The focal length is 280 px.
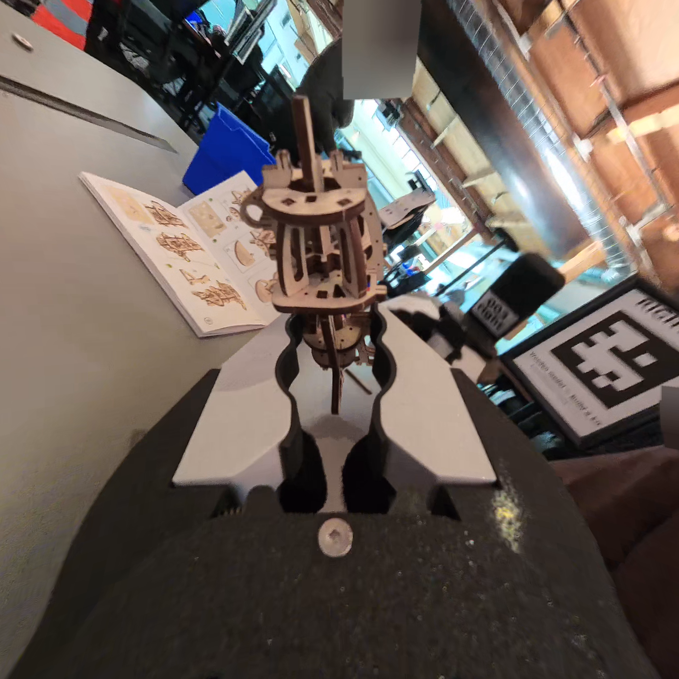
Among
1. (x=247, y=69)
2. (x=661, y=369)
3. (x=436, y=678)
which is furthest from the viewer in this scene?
(x=247, y=69)

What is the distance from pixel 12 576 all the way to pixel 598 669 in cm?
14.0

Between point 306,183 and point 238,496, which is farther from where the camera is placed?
point 306,183

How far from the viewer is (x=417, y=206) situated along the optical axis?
7.766ft

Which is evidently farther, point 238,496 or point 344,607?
point 238,496

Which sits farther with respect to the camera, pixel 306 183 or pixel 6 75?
pixel 6 75

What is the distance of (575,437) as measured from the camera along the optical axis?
0.544 meters

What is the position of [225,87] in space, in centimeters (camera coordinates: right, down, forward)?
(-112.4, -248.4, 280.8)

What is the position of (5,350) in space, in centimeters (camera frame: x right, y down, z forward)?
(-13.7, 0.5, 11.7)

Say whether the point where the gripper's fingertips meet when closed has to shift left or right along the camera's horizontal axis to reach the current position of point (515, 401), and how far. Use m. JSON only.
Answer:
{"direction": "right", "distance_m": 1.317}

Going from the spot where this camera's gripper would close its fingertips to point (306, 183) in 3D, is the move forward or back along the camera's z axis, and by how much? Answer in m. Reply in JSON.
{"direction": "back", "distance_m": 0.067}

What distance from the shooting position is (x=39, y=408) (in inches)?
4.44

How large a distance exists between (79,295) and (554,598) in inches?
8.65

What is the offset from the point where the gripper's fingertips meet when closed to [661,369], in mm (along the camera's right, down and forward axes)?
(576, 68, 357)

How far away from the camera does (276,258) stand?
0.312 ft

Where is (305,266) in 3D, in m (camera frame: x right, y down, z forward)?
(-0.011, -0.025, 0.095)

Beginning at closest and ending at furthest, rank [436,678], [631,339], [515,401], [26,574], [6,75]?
[436,678], [26,574], [6,75], [631,339], [515,401]

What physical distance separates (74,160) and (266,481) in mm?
313

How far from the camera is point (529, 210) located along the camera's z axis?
12.366 feet

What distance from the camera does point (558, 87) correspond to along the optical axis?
3095 mm

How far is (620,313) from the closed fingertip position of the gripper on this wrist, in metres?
0.712

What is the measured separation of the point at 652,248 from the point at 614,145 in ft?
4.582

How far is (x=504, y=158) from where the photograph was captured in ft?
11.646

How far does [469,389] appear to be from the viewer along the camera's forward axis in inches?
3.41

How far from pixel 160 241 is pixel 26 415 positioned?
0.172 meters

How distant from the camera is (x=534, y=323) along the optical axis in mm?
4723

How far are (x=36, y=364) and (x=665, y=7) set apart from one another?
4.195m
